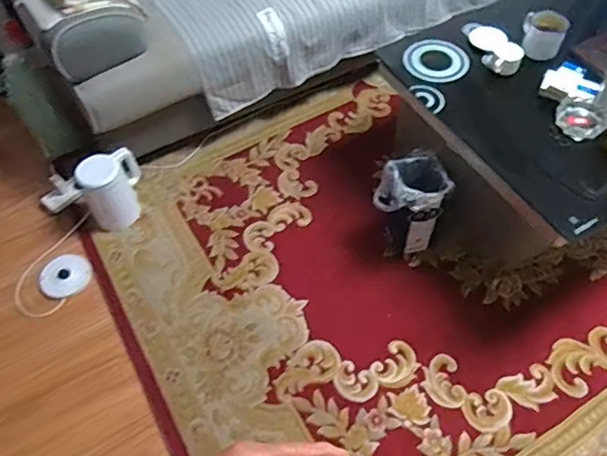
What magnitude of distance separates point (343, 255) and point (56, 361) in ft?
2.86

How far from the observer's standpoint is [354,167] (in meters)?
1.84

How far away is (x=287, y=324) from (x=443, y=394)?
18.24 inches

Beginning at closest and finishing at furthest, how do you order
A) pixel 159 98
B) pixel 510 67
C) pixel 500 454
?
pixel 500 454 → pixel 510 67 → pixel 159 98

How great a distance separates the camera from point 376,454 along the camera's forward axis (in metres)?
1.33

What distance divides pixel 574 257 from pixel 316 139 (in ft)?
3.04

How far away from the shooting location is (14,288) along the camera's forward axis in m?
1.61

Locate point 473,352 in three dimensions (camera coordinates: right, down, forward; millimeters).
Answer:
(470, 344, 1472)

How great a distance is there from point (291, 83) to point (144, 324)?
0.94 meters

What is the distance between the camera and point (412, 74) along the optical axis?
1.52 m

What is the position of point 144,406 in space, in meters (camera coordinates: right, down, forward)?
(-0.427, 0.477, 1.424)

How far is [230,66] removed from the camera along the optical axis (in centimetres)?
168.2

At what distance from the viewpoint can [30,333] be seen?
1.51m

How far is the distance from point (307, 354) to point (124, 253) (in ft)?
2.16

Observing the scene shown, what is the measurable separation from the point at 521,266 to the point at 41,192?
5.031 feet

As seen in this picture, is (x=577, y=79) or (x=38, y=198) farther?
(x=38, y=198)

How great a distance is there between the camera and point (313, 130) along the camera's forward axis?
75.98 inches

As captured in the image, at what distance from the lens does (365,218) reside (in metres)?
1.73

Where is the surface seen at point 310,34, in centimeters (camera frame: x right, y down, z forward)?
(2.4, -64.2, 176.0)

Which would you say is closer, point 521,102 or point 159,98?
point 521,102

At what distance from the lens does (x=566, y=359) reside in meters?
1.45

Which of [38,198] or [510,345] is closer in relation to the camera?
[510,345]

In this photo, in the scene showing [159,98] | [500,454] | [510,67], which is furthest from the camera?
[159,98]
